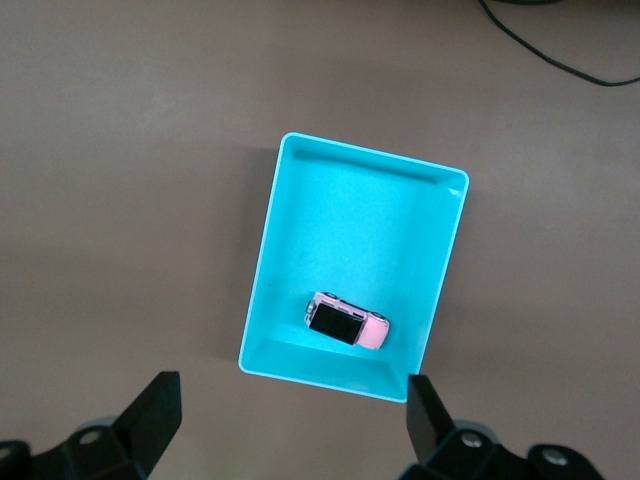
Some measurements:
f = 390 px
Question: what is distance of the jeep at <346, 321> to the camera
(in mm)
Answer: 556 mm

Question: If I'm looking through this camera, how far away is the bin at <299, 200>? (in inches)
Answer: 22.8 in

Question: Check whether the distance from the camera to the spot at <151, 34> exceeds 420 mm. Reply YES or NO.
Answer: YES

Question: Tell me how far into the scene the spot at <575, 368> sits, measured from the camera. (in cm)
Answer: 61.8 cm

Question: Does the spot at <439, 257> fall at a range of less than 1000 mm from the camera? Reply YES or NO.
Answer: YES

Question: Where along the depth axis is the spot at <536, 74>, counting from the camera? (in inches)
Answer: 21.9 in

